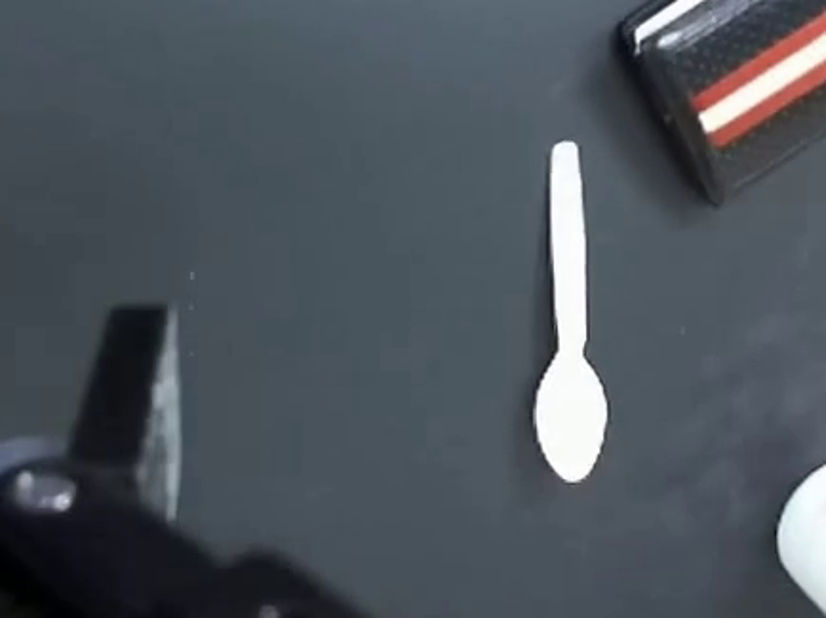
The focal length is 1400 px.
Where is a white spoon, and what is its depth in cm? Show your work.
Position in the image: (571, 409)
Endpoints: (570, 143), (570, 482)
Apparent size = 482 − 143 = 339 px
Physical size ≈ 15.3 cm
Depth = focal length × physical size ÷ apparent size = 1400 × 15.3 ÷ 339 = 63.2 cm
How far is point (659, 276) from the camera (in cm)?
60.3
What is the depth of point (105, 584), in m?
0.102
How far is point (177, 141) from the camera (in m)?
0.534
